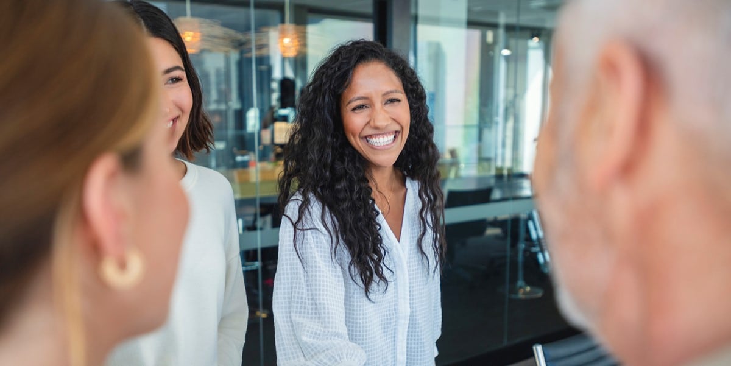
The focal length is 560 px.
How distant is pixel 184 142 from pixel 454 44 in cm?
320

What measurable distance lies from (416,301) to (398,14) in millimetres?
2786

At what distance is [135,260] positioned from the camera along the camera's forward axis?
21.5 inches

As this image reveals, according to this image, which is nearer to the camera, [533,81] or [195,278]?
[195,278]

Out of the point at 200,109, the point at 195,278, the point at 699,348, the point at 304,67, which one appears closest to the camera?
the point at 699,348

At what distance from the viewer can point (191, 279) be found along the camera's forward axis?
148cm

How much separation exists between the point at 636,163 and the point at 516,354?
4375 mm

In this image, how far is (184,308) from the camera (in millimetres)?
1444

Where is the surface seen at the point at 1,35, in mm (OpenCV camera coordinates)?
(-307, -125, 475)

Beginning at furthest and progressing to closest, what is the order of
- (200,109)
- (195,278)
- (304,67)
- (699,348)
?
(304,67), (200,109), (195,278), (699,348)

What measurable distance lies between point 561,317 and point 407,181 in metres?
3.63

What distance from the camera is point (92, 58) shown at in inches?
19.6

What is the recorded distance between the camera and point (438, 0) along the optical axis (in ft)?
14.2

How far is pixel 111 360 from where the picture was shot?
137cm

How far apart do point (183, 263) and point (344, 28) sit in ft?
10.7

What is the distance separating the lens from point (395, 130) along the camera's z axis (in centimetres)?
179

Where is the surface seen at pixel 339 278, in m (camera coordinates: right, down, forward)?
(-0.07, 0.27, 1.58)

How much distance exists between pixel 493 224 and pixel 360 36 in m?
1.82

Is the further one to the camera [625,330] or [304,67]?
[304,67]

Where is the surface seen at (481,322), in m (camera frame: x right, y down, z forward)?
(0.94, 1.13, 4.57)

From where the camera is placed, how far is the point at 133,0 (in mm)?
1570

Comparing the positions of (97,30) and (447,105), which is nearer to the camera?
(97,30)

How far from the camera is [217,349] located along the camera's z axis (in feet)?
5.25
